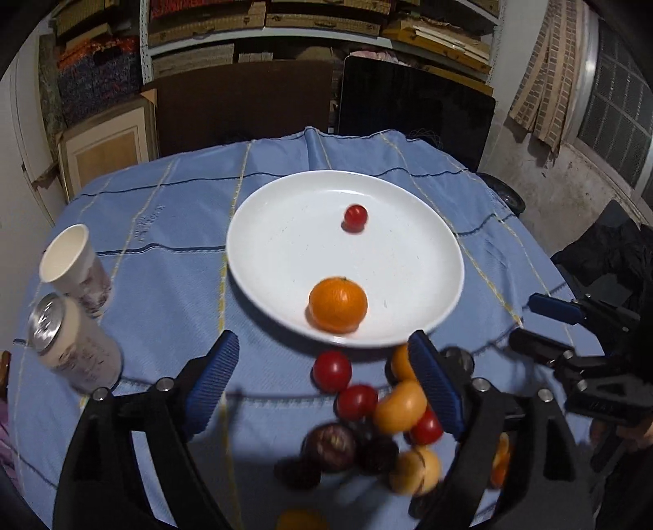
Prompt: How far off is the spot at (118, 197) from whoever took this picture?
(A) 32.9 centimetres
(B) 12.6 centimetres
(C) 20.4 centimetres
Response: A

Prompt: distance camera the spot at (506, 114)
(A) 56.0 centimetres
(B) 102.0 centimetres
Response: B

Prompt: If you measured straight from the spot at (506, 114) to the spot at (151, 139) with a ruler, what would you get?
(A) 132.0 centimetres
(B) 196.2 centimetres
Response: B

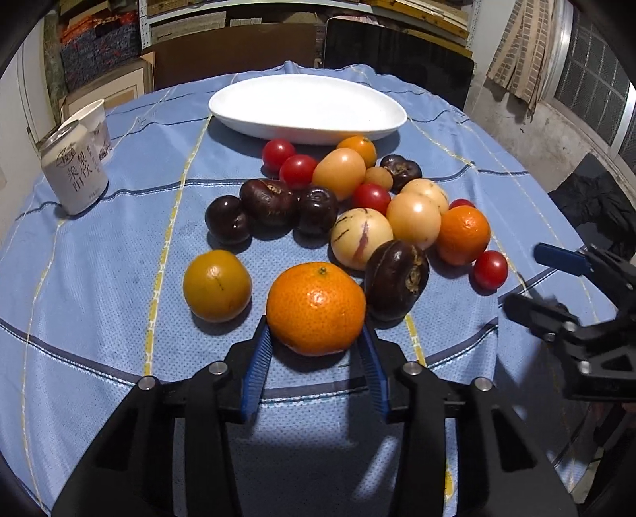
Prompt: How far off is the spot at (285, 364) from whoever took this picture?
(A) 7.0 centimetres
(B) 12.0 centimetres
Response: B

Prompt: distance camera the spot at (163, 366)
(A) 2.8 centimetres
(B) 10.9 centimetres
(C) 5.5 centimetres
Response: B

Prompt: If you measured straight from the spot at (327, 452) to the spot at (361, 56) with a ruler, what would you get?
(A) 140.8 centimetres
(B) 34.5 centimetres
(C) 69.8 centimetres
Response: A

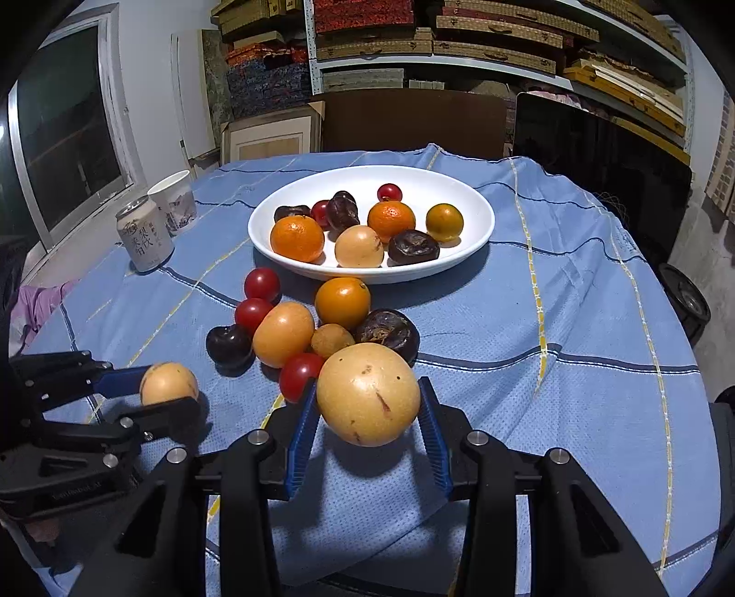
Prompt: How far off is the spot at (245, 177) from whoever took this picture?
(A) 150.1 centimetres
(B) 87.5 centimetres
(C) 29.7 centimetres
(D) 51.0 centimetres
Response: D

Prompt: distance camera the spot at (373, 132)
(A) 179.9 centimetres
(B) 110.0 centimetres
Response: B

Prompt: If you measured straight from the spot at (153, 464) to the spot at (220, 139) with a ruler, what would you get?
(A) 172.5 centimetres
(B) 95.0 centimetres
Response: A

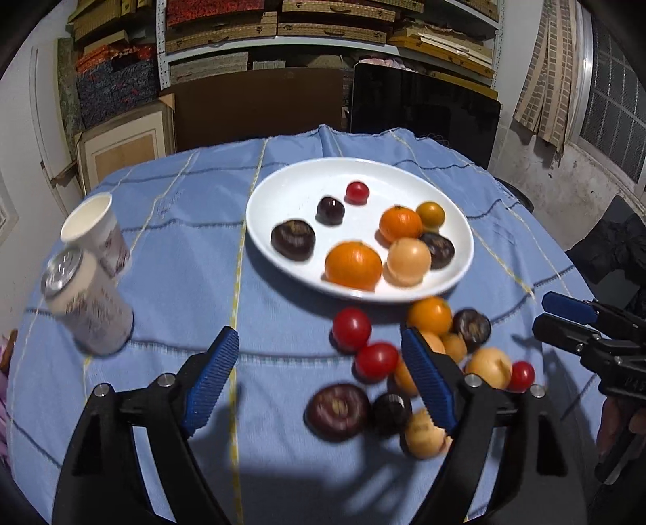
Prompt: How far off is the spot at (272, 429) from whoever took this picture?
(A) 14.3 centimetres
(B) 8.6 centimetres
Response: A

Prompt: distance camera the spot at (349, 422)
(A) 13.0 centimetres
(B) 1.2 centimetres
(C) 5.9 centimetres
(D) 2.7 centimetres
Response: A

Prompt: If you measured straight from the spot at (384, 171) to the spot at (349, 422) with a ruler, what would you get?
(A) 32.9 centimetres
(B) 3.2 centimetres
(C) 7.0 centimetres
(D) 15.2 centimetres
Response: A

